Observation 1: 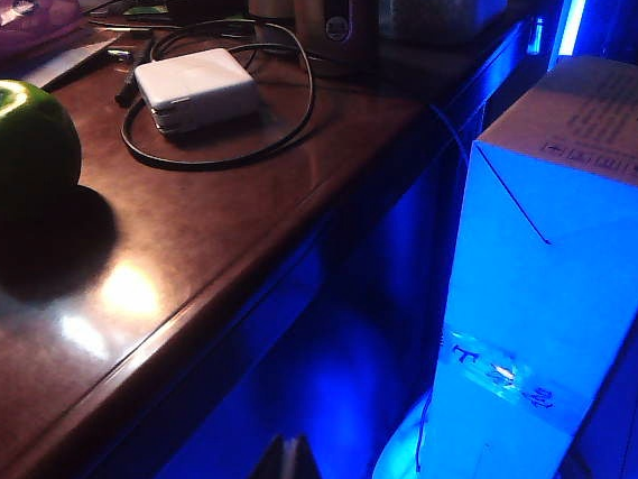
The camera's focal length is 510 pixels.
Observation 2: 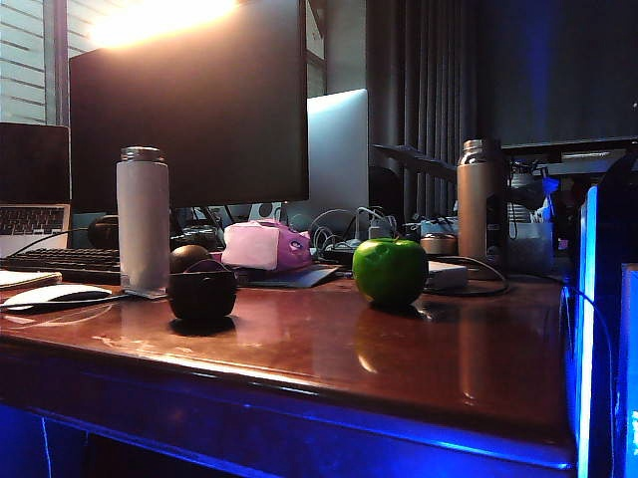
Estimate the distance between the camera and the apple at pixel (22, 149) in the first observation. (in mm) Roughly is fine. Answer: Depth: 284 mm.
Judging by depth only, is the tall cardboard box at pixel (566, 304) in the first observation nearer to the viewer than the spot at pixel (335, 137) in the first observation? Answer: Yes.
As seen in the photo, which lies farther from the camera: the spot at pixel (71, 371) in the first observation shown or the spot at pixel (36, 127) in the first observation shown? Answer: My answer is the spot at pixel (36, 127) in the first observation shown.
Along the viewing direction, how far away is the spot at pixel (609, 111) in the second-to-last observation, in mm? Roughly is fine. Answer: The spot at pixel (609, 111) in the second-to-last observation sits about 317 mm away.
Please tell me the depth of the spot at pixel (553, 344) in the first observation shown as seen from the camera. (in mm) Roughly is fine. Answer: Somewhere near 341 mm.
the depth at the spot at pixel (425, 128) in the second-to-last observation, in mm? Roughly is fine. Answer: I'd say 406 mm.
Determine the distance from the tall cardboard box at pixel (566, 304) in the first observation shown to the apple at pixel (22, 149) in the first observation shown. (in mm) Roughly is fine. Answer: Somewhere around 331 mm.
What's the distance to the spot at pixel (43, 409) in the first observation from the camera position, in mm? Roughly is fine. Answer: Roughly 214 mm.
